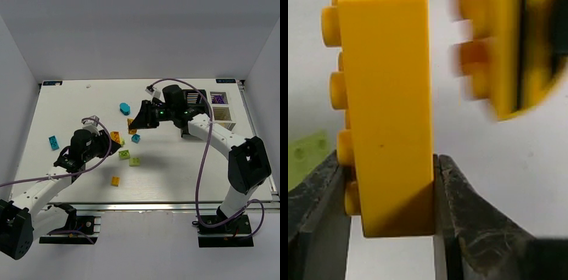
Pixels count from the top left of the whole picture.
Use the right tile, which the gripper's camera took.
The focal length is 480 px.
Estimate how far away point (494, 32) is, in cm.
10.7
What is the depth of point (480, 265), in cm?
6.4
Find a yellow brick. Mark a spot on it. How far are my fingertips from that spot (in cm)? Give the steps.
Where the fingertips would meet: at (393, 164), depth: about 14.9 cm
Yellow brick: at (384, 83), depth: about 10.9 cm
Ahead = object depth - fingertip depth = 10.9 - 14.9 = -4.0 cm
Right of the fingertips: about 0.0 cm
Down from the fingertips: about -2.3 cm
Straight-line distance = sqrt(ahead^2 + right^2 + down^2) = sqrt((-4.0)^2 + 0.0^2 + (-2.3)^2) = 4.6 cm
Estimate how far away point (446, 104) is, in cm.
39.6
